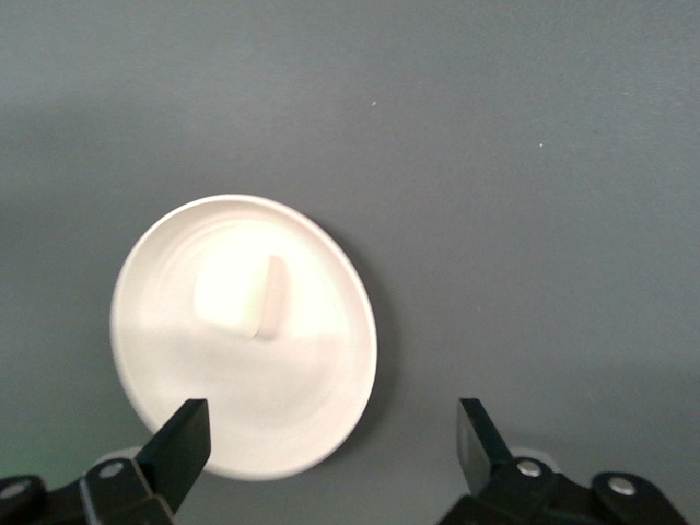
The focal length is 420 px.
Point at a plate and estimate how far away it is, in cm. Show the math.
Position in the image: (242, 311)
Edge pixels: (130, 254), (360, 416)
Span in pixels = √((360 - 130)² + (416 - 254)²) = 281 px
Physical span ≈ 19.4 cm
Depth = focal length × physical span / span in pixels = 420 × 19.4 / 281 = 29.0 cm
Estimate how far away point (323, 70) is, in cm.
28.2
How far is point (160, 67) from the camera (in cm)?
30.6
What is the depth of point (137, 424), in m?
0.345
